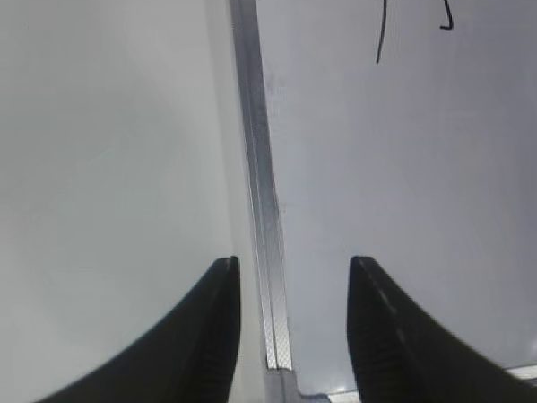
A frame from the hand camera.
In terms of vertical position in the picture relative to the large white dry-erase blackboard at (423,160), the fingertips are further down.
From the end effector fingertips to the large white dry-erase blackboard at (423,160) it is 9 inches.
